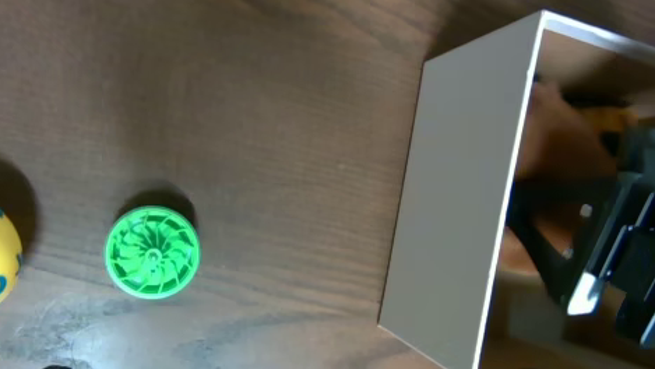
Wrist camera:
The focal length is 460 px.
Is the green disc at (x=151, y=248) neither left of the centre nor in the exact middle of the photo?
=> No.
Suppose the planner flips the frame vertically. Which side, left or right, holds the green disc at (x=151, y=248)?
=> Left.
